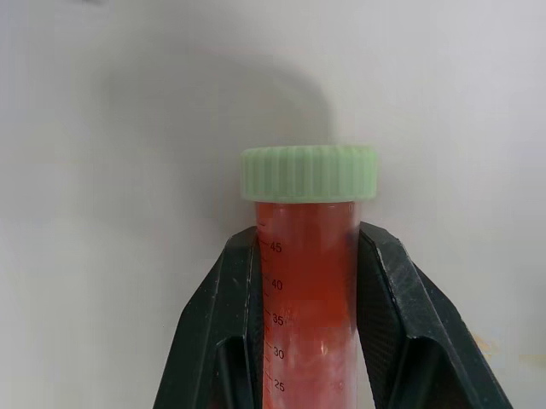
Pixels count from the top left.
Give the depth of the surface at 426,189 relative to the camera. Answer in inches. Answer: about 3.9in
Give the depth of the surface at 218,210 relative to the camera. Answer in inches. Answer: about 3.9in
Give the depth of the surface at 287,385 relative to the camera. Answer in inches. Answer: about 3.5in
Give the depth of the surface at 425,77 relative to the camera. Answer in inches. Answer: about 3.7in
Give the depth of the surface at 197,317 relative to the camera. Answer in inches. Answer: about 2.5in
